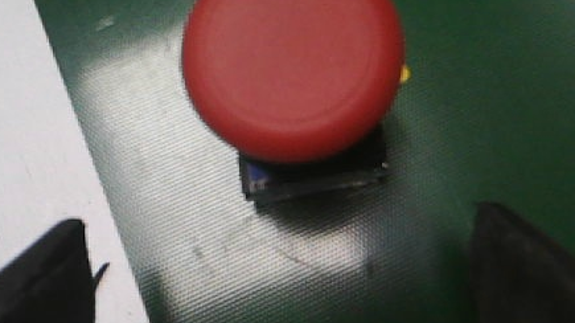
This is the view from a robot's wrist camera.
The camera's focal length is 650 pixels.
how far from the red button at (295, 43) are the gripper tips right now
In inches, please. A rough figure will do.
It measures 2 inches.
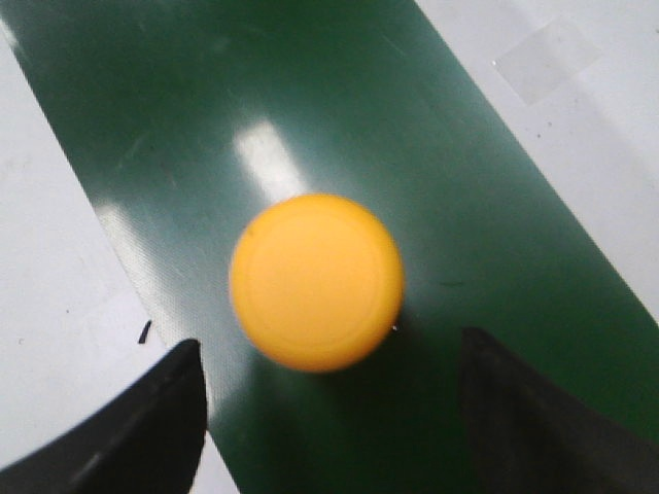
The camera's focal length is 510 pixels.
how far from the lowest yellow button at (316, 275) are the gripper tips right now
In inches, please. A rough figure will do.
It measures 2 inches.
